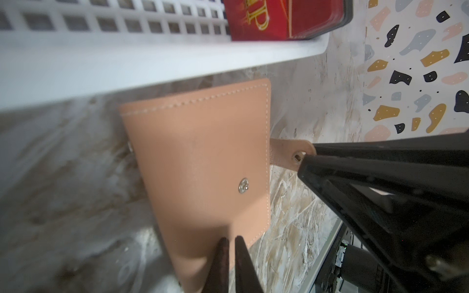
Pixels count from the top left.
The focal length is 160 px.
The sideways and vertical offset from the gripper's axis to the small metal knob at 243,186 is 1 centimeter right and 3 centimeters up.
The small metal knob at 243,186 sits 3 centimeters from the gripper's fingertips.
